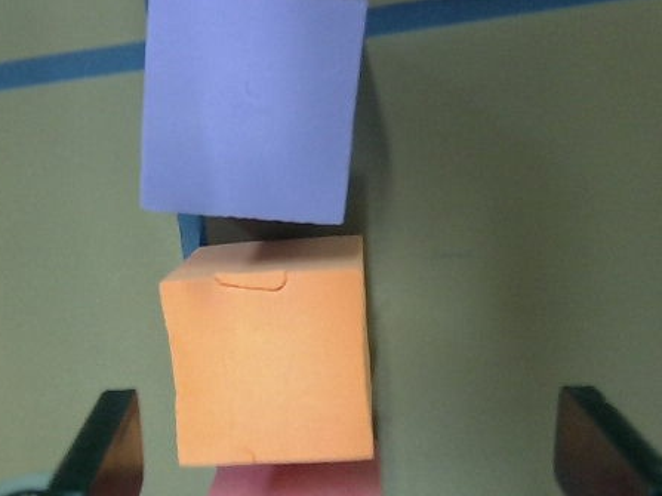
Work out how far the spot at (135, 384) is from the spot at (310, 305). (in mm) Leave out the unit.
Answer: 105
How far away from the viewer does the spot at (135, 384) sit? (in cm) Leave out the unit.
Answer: 26.3
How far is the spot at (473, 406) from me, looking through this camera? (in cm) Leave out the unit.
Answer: 25.9
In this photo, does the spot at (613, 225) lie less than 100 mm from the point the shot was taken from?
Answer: no
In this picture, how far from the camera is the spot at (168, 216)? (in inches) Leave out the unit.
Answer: 9.8
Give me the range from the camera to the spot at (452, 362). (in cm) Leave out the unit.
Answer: 25.5
